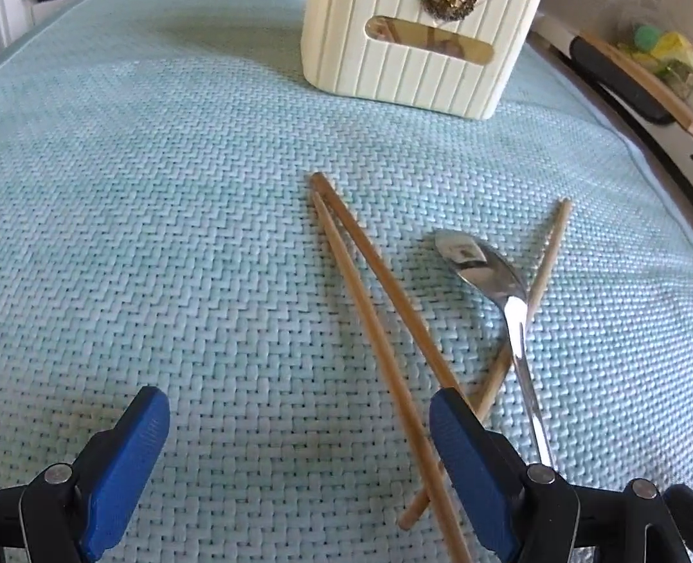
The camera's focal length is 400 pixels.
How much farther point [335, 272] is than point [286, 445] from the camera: 0.048 metres.
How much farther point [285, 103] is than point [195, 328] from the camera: 0.110 metres.
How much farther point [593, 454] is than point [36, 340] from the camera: 0.023 metres.
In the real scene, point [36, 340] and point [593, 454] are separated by 0.242 metres, point to point.
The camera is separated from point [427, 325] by 0.163 metres.
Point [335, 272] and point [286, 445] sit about 0.077 metres from each other.
